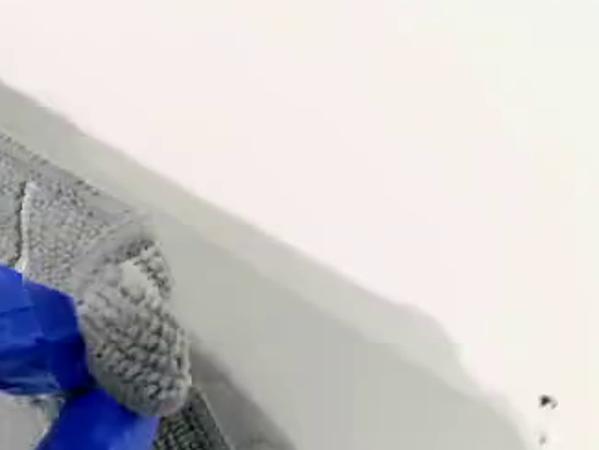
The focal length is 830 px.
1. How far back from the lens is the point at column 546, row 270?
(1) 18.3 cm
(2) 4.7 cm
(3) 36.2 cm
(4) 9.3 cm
1
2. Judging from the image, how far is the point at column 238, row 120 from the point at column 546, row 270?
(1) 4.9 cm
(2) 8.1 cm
2
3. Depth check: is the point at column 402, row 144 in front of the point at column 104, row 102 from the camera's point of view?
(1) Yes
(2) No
1
